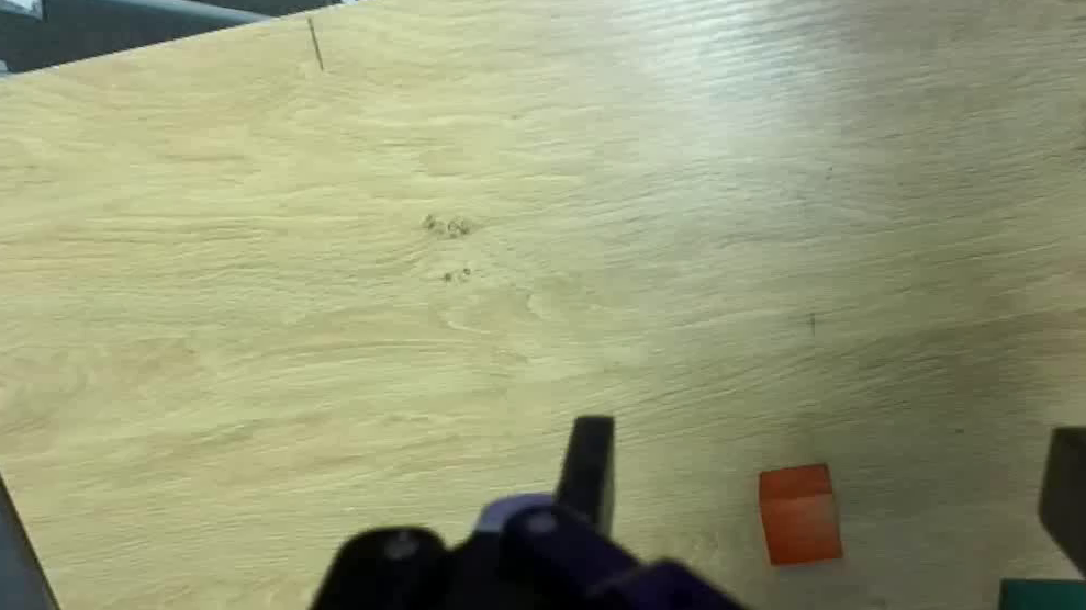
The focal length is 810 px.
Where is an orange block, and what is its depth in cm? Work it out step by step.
Pixel: (801, 531)
Edge pixels: (792, 468), (805, 562)
Size in the image = √((805 - 792)² + (562 - 468)²) = 95 px
Actual size ≈ 5.1 cm
Distance = focal length · actual size / size in the image = 810 · 5.1 / 95 = 43.5 cm
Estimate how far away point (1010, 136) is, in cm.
39.2
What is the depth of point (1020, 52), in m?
0.38
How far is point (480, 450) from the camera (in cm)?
47.5
